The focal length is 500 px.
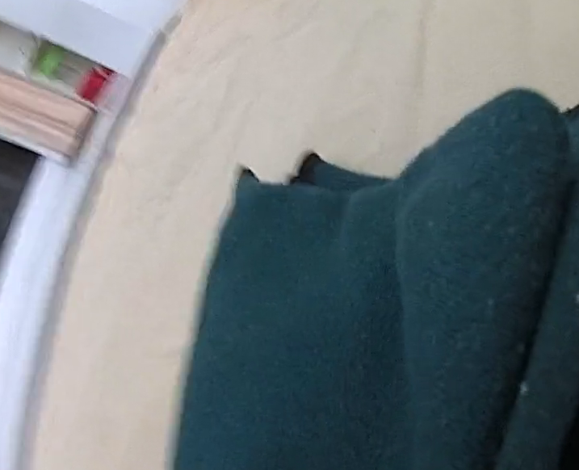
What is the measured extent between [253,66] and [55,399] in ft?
1.848

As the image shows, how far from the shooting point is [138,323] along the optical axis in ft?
1.560

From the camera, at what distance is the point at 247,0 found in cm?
74.2

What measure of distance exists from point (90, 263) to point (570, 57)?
75.3 centimetres

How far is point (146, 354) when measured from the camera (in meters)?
0.427

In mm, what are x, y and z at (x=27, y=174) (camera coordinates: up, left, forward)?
(385, 1371, 2326)

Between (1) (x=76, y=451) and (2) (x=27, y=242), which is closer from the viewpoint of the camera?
(1) (x=76, y=451)

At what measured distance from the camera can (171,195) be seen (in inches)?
21.91

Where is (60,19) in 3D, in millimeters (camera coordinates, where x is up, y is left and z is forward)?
(965, 986, 1821)

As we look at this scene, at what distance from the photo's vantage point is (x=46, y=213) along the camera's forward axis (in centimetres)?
225.5

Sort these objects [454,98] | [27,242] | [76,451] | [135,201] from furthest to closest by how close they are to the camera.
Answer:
[27,242]
[135,201]
[76,451]
[454,98]

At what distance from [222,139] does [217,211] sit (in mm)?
113

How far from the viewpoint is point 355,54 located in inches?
14.19

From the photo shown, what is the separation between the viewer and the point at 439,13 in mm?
301

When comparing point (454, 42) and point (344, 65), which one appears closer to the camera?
point (454, 42)

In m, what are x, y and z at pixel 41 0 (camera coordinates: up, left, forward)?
(1.024, 1.038, 1.706)

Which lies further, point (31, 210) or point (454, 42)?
point (31, 210)

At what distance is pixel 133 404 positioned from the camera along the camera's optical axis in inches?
16.29

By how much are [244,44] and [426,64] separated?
389 mm

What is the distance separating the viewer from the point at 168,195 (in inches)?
22.33

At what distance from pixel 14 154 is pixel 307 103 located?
243.7 centimetres

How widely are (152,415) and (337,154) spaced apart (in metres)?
0.249

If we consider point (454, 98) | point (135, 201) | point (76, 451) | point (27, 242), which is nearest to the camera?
point (454, 98)
